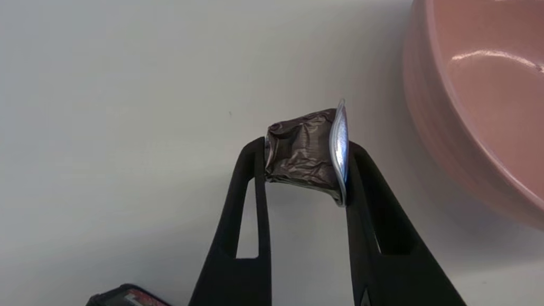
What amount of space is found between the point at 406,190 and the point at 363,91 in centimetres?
5.9

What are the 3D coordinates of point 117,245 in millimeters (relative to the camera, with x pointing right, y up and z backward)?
(-75, -45, -165)

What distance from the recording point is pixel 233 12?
0.199m

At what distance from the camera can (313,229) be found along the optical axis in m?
0.170

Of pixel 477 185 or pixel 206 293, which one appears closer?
pixel 206 293

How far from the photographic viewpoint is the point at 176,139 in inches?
7.05

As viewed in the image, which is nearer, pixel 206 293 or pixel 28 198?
pixel 206 293

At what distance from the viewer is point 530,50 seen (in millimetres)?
179

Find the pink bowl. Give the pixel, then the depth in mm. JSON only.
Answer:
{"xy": [518, 93], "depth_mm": 180}

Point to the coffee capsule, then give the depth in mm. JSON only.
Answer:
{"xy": [301, 154], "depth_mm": 106}

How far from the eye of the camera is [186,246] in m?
0.166

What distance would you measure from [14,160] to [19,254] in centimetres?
4.7

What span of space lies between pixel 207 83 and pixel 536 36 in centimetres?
17.5

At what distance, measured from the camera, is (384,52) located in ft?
0.645

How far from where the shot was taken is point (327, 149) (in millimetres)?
104

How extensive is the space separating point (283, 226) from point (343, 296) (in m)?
0.045

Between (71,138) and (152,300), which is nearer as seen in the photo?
(152,300)

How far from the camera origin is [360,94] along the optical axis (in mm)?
189

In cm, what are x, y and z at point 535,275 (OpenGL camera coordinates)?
(13.7, -6.3, -16.9)
